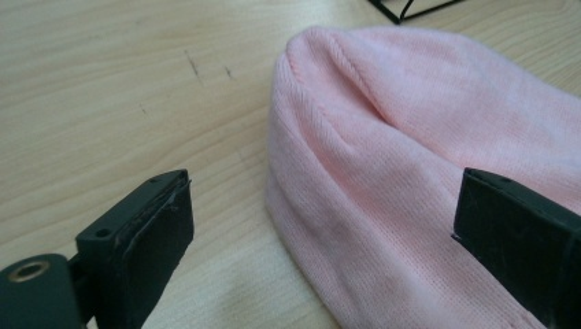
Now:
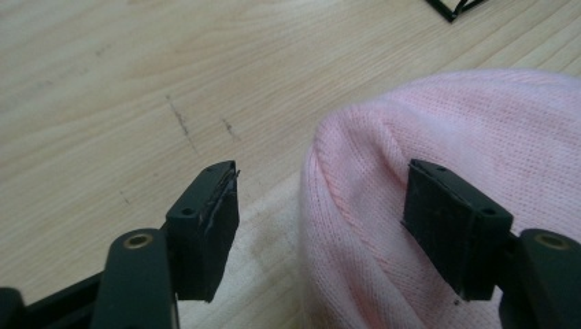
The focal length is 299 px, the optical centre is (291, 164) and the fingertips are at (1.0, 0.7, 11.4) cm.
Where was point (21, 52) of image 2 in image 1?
[79, 18]
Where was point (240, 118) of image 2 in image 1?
[238, 68]
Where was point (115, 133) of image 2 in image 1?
[142, 70]
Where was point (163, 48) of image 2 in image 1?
[187, 23]
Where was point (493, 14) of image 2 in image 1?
[428, 23]
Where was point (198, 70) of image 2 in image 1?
[211, 38]
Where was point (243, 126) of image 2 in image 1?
[239, 72]
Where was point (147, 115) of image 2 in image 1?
[168, 61]
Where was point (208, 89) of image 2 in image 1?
[217, 49]
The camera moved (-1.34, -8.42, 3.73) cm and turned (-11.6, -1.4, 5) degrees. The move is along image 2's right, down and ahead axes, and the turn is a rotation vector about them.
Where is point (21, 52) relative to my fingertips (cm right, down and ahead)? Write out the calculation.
Same point in image 1: (79, 18)
Lens distortion: small
Corrected for the turn = (79, 18) rotated by (11.6, 1.4, -5) degrees = (48, -40)
Disparity in y = -40 − 52 = -92 px
Pixels from centre = -40 − 164 = -204 px
Depth = (focal length × move down − pixels from centre × move ahead) / disparity = (299 × (-8.42) − (-204) × 3.73) / (-92) = (-2517.58 − (-760.92)) / (-92) = -1756.66 / (-92) = 19.1 cm
Right of the camera ≈ -17.4 cm
Down from the camera ≈ -7.2 cm
Offset = (right, down, depth) − fingertips = (-17.4, -7.2, 19.1) − (1.0, 0.7, 11.4) = (-18.4, -7.9, 7.7) cm
Is that point where the fingertips would close? no
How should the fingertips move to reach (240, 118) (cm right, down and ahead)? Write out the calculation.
Same point in image 1: (238, 68)
Lens distortion: small
Corrected for the turn = (238, 68) rotated by (11.6, 1.4, -5) degrees = (229, 2)
Disparity in y = 2 − 118 = -116 px
Pixels from centre = 2 − 164 = -162 px
Depth = (focal length × move down − pixels from centre × move ahead) / disparity = (299 × (-8.42) − (-162) × 3.73) / (-116) = (-2517.58 − (-604.26)) / (-116) = -1913.32 / (-116) = 16.5 cm
Right of the camera = (x − centre x) × depth / focal length = (240 − 291) × 16.5 / 299 = -2.8 cm
Down from the camera = (y − centre y) × depth / focal length = (118 − 164) × 16.5 / 299 = -2.5 cm
Offset = (right, down, depth) − fingertips = (-2.8, -2.5, 16.5) − (1.0, 0.7, 11.4) = (-3.8, -3.2, 5.1) cm
Is that point where the fingertips would close? no
